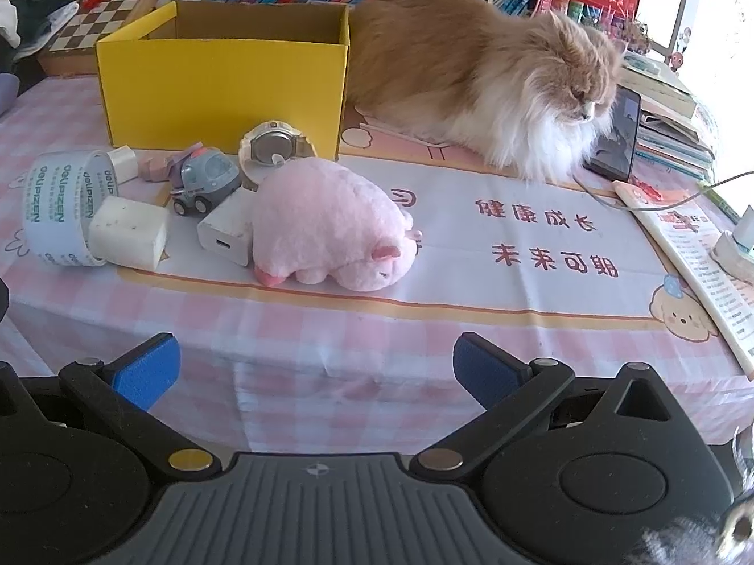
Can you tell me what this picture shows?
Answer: A robot gripper faces a table holding a plush toy, a yellow box, a toy car, a roll of labels and other small items, with a fluffy cat resting at the back.
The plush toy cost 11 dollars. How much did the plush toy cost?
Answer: The plush toy cost 11 dollars.
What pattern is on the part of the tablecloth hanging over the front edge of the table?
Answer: Pink and white checks
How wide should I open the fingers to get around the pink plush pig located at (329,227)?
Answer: around 2.8 inches
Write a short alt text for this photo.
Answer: A gripper in front of a cluttered table with a plush toy and a long-haired cat.
